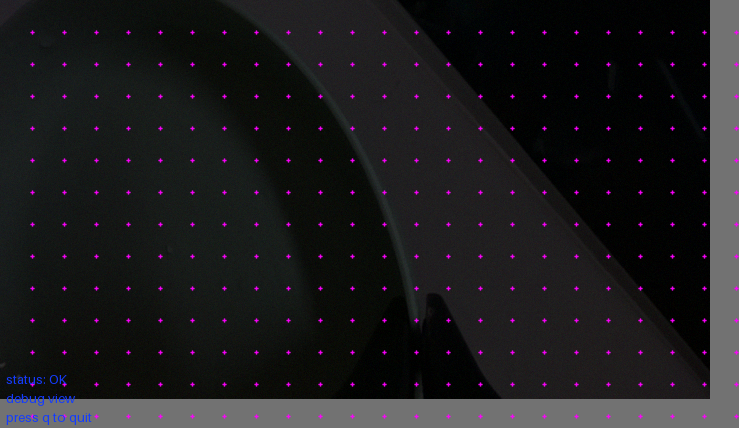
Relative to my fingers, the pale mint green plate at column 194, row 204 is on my left.
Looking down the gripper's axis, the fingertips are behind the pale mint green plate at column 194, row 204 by 1.9 inches.
